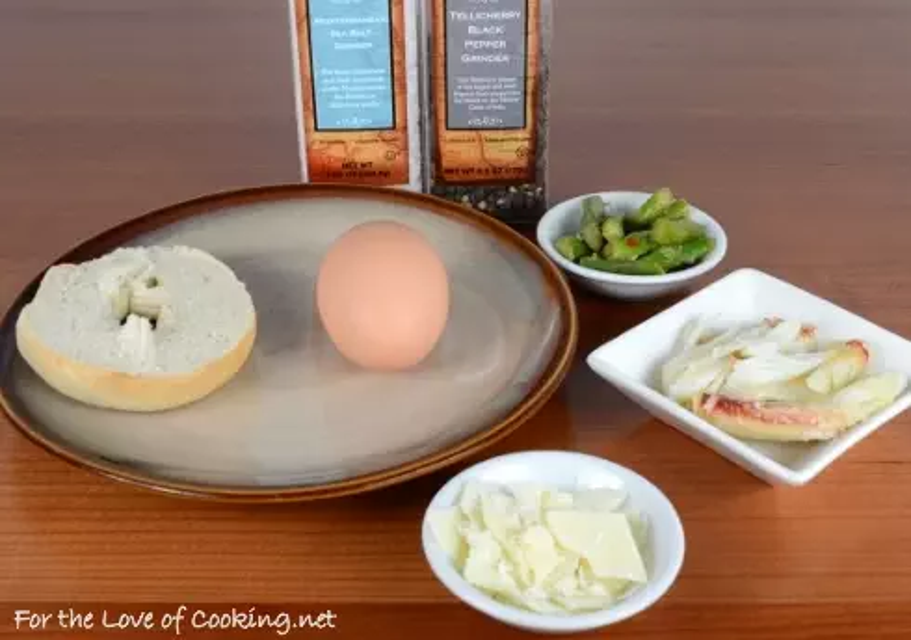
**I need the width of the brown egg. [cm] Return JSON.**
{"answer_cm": 4.8}

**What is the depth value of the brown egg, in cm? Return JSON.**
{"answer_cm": 61.3}

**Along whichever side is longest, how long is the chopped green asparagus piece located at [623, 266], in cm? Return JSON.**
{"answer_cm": 3.3}

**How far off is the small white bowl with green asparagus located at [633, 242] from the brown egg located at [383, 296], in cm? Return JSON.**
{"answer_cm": 11.6}

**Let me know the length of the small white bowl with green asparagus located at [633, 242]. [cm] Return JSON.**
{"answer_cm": 7.4}

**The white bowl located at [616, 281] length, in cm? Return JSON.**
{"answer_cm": 6.9}

